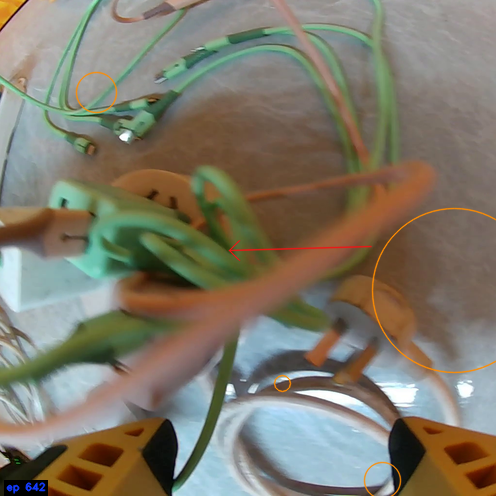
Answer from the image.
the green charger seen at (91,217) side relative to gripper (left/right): Left.
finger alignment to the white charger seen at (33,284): Left by 9.4 centimeters, then up by 3.2 centimeters.
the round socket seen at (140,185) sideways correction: Left by 6.2 centimeters.
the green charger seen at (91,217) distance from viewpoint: 8.3 centimeters.
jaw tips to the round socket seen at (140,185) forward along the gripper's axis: 8.0 centimeters.
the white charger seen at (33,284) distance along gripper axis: 2.7 centimeters.
